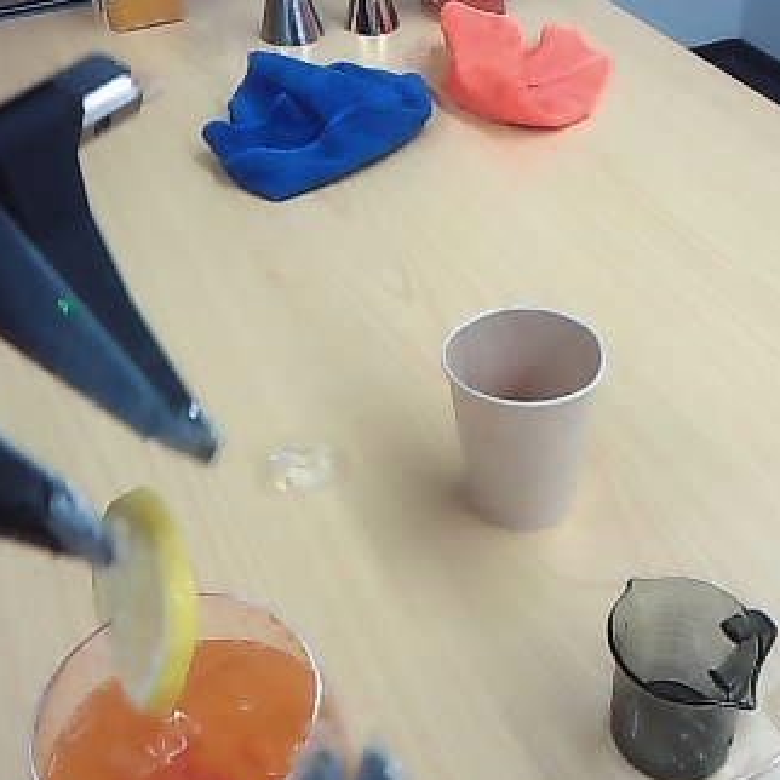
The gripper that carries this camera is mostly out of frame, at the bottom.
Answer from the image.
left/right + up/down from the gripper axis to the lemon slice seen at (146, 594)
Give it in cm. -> Go 6 cm to the left and 10 cm down.
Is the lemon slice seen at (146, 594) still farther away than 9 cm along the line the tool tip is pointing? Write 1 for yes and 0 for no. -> 1
